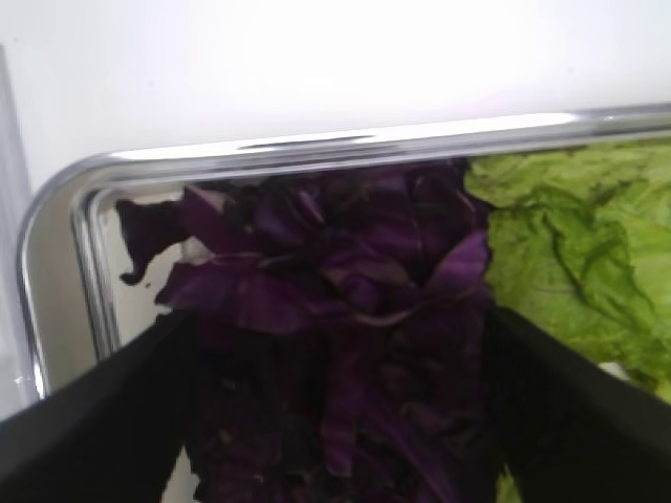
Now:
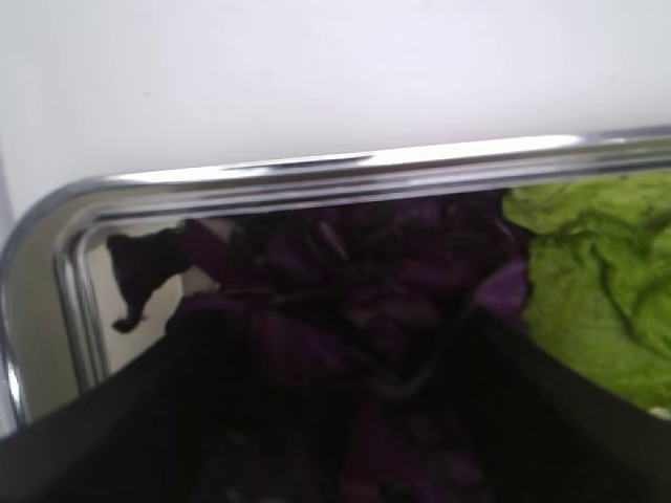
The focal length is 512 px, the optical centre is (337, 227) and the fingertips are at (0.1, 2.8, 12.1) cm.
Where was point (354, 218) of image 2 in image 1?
[331, 188]
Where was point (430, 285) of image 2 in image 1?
[399, 249]
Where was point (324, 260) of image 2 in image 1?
[305, 226]
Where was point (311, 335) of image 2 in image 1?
[292, 293]
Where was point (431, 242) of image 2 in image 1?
[399, 211]
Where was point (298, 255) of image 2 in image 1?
[282, 221]
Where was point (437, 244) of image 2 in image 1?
[405, 212]
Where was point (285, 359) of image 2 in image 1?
[270, 315]
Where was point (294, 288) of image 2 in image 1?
[278, 252]
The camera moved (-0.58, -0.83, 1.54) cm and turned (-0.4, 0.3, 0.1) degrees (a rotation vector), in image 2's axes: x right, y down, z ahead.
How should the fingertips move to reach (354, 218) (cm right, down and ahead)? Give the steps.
In image 1: (331, 188)
Lens distortion: small
Corrected for the turn = (331, 188) rotated by (0.4, -0.3, -0.1) degrees = (328, 184)
Parallax in y = 184 - 218 = -34 px
Pixels from centre = 184 - 227 = -43 px
Depth = (focal length * move down - pixels from centre * move ahead) / parallax = (512 * (-0.83) - (-43) * 1.54) / (-34) = (-424.96 - (-66.22)) / (-34) = -358.74 / (-34) = 10.6 cm
Right of the camera = (x - centre x) * depth / focal length = (354 - 337) * 10.6 / 512 = 0.4 cm
Down from the camera = (y - centre y) * depth / focal length = (218 - 227) * 10.6 / 512 = -0.2 cm
Offset = (right, down, depth) - fingertips = (0.4, -0.2, 10.6) - (0.1, 2.8, 12.1) = (0.3, -3.0, -1.5) cm
If I closed now, would that point be between the fingertips? no
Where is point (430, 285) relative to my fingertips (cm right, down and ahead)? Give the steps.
In image 1: (399, 249)
Lens distortion: small
Corrected for the turn = (399, 249) rotated by (0.4, -0.3, -0.1) degrees = (396, 245)
Parallax in y = 245 - 285 = -40 px
Pixels from centre = 245 - 227 = 18 px
Depth = (focal length * move down - pixels from centre * move ahead) / parallax = (512 * (-0.83) - 18 * 1.54) / (-40) = (-424.96 - 27.72) / (-40) = -452.68 / (-40) = 11.3 cm
Right of the camera = (x - centre x) * depth / focal length = (430 - 337) * 11.3 / 512 = 2.1 cm
Down from the camera = (y - centre y) * depth / focal length = (285 - 227) * 11.3 / 512 = 1.3 cm
Offset = (right, down, depth) - fingertips = (2.1, 1.3, 11.3) - (0.1, 2.8, 12.1) = (2.0, -1.5, -0.8) cm
If I closed now, would that point be between the fingertips? maybe
